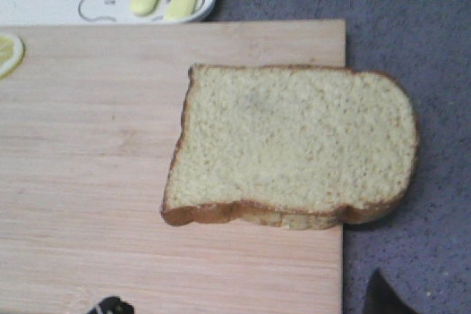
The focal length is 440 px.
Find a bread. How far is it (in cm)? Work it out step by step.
Pixel: (289, 147)
Opposite edges: (177, 143), (416, 150)
Apparent span = √((416 − 177)² + (150 − 143)²) = 239 px
True span ≈ 13.8 cm
Depth = focal length × true span / apparent span = 440 × 13.8 / 239 = 25.4 cm
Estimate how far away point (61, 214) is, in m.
0.277
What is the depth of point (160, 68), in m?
0.327
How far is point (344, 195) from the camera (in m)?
0.236
